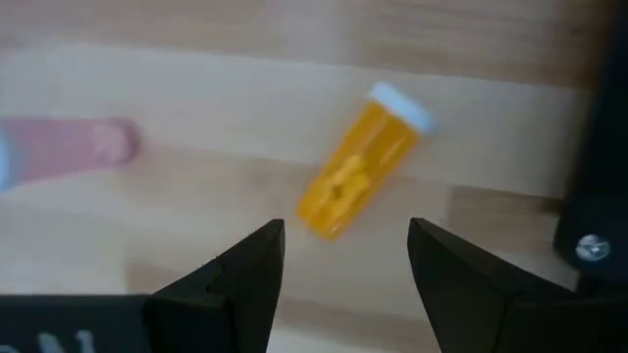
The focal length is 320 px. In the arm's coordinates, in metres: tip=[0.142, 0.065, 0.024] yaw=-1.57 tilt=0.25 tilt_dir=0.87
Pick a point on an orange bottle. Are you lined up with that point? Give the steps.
Orange bottle: pixel (362, 161)
Where the gripper would land: (356, 206)
Gap right in the image ≈ 0.001 m
Gap up in the image ≈ 0.020 m
Image right, in the arm's axes = (cos(yaw), sin(yaw)) = (cos(-1.57), sin(-1.57)) = (0.001, -1.000)
Image up, in the arm's axes = (-sin(yaw), cos(yaw)) = (1.000, 0.001)
Move = gap right × image right + gap up × image up = 0.001 × (0.001, -1.000) + 0.020 × (1.000, 0.001) = (0.020, -0.001) m
New position = tip + move = (0.142, 0.065) + (0.020, -0.001) = (0.162, 0.064) m
Length of the move = √(0.020² + (-0.001)²) = 0.02002 m
Lined up (within 0.02 m)? 0.02002 ≥ 0.02, so no
